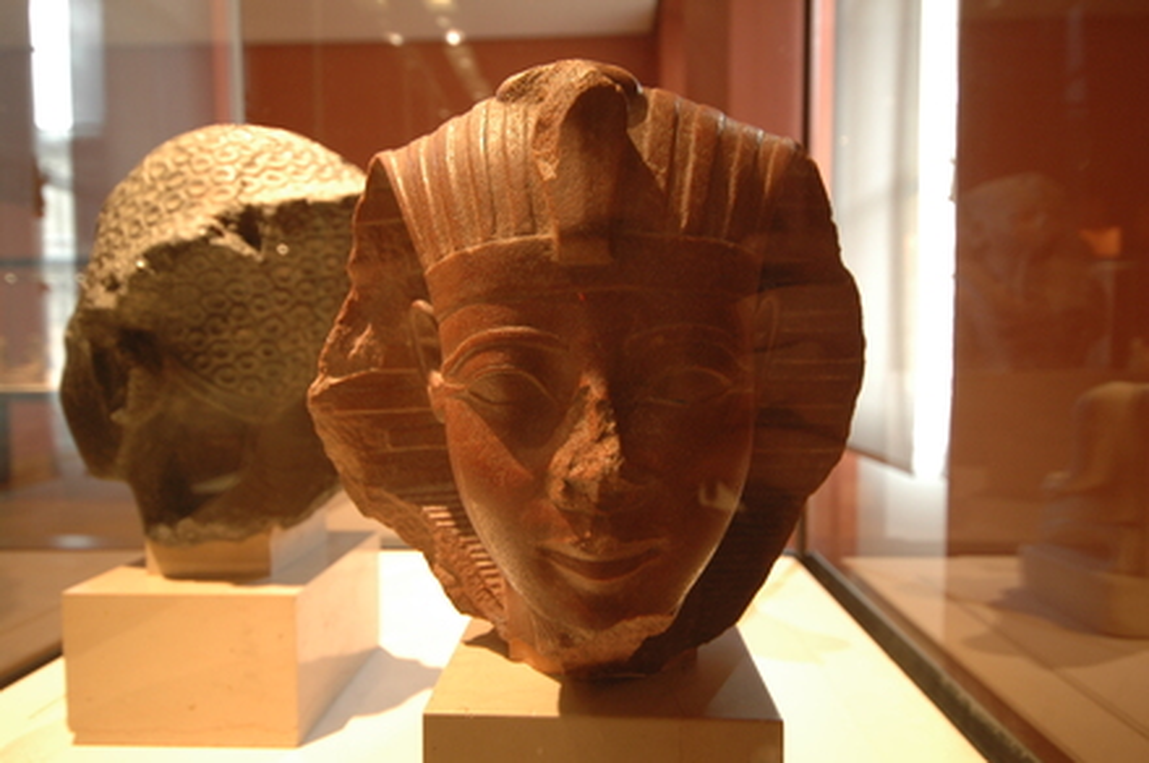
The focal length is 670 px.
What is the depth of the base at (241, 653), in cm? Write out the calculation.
Edge pixels: (64, 649), (380, 631)
Physical size: about 21.2 cm
Apparent size = sqrt((380 - 64)^2 + (649 - 631)^2) = 317 px
Distance = focal length * physical size / apparent size = 670 * 21.2 / 317 = 44.8 cm
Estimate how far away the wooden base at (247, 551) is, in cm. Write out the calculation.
Edge pixels: (147, 568), (326, 533)
Physical size: about 12.3 cm
Apparent size = sqrt((326 - 147)^2 + (568 - 533)^2) = 182 px
Distance = focal length * physical size / apparent size = 670 * 12.3 / 182 = 45.3 cm
